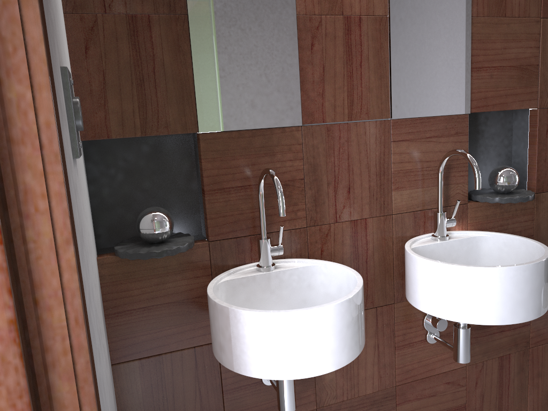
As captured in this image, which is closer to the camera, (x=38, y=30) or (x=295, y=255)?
(x=38, y=30)

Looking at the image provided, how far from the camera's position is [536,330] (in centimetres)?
192

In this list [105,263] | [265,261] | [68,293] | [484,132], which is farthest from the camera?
[484,132]

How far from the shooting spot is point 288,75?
140cm

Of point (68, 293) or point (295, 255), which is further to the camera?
point (295, 255)

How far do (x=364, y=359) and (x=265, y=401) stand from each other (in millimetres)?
372

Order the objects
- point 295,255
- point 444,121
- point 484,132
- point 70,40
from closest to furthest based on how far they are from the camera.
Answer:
point 70,40 < point 295,255 < point 444,121 < point 484,132

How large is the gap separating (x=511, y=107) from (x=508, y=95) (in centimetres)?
5

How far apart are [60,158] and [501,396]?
194cm

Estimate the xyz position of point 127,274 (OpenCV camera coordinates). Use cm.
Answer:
(-41, 19, 133)

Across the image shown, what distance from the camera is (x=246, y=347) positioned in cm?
111

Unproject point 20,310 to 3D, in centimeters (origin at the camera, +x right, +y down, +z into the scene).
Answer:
(-34, 14, 63)

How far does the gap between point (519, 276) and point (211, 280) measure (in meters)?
0.86

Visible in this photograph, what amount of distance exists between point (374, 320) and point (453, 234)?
0.41 meters

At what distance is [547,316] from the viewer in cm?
193

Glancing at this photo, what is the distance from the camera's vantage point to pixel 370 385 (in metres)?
1.68

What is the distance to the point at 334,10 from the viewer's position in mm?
1425

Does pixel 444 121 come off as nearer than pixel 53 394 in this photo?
No

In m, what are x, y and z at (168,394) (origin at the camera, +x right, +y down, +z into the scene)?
(-0.32, 0.57, 1.43)

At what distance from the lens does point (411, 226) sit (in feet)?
5.36

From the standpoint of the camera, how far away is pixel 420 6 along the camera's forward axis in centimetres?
152

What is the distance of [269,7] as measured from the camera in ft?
4.44

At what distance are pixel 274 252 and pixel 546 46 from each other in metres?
1.26
